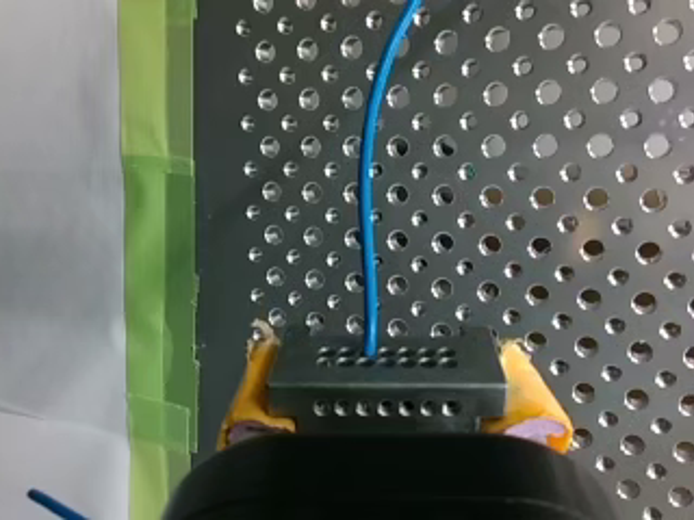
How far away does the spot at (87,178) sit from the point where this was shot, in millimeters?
Approx. 341 mm

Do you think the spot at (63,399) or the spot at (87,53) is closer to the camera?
The spot at (87,53)

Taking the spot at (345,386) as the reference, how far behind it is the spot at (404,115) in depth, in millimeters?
Approx. 164 mm

